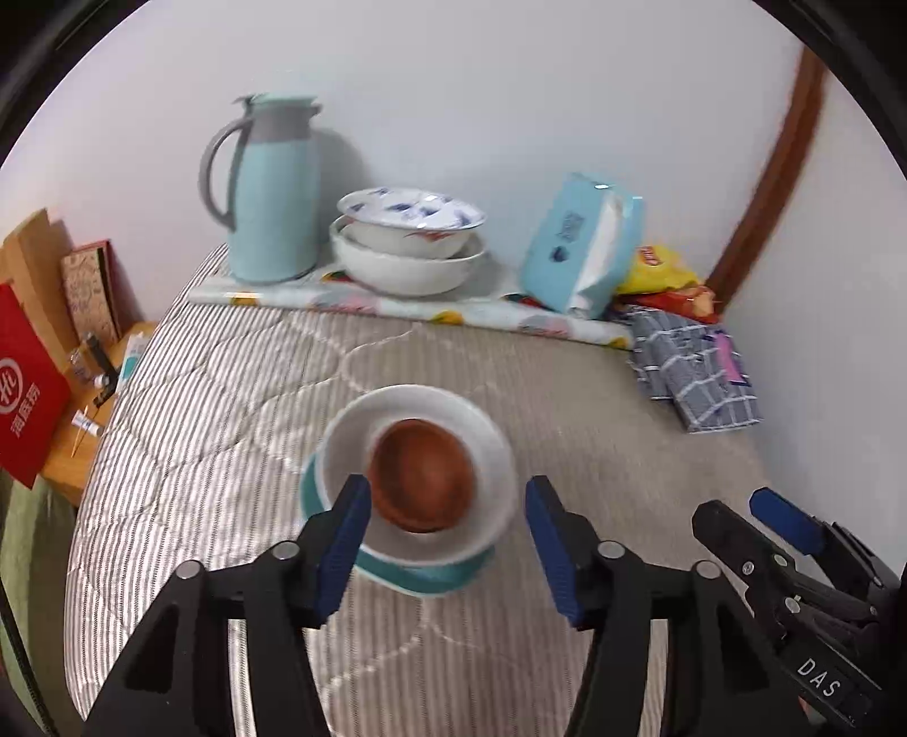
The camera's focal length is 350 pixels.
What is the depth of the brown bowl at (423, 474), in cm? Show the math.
True size ≈ 7.3 cm
Edges: (408, 420), (434, 532)
Size in the image = √((434 − 408)² + (532 − 420)²) = 115 px
Distance from the camera = focal length × true size / size in the image = 350 × 7.3 / 115 = 22.2 cm
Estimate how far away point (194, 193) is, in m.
0.381
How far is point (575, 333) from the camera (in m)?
0.434
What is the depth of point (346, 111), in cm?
34.7
